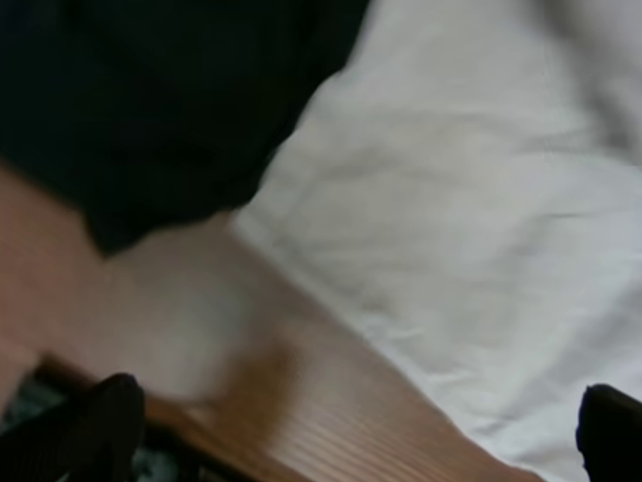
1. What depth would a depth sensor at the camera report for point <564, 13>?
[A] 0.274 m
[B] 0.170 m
A
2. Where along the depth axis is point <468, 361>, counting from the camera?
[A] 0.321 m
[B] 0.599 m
A
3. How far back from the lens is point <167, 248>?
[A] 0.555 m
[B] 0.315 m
B
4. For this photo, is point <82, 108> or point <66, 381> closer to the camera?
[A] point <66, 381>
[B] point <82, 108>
B
